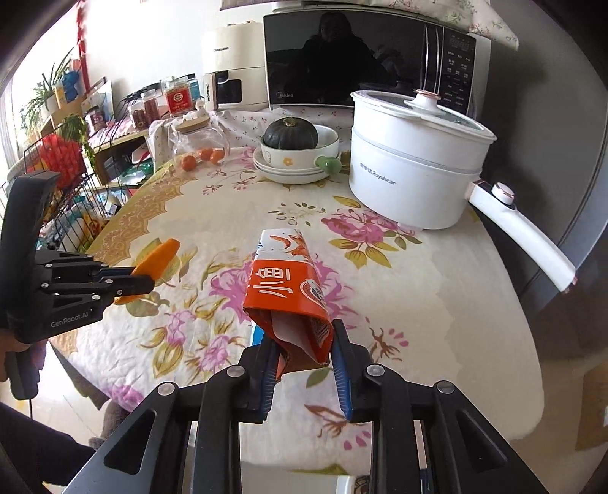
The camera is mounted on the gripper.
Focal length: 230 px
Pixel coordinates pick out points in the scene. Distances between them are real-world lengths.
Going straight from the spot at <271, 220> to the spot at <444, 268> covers 0.26 metres.
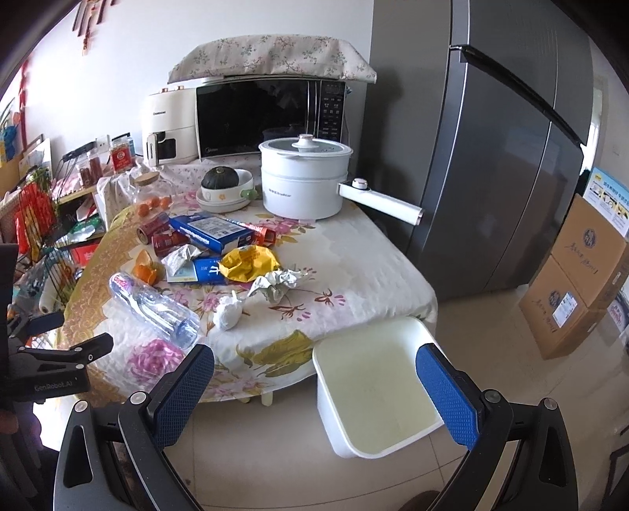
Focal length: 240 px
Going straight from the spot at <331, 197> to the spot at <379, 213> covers 0.35 metres.
